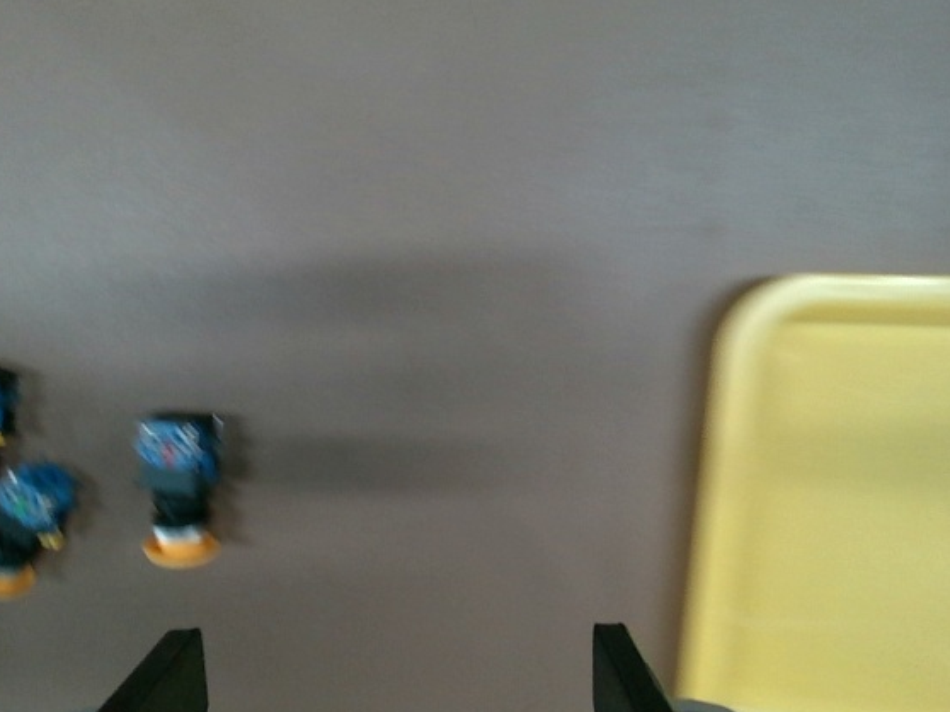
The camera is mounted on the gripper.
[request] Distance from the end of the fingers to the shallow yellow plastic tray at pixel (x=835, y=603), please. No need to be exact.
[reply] Approx. 0.28 m.
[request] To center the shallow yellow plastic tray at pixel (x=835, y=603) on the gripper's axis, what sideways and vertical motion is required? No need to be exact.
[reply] Right: 0.21 m; down: 0.07 m.
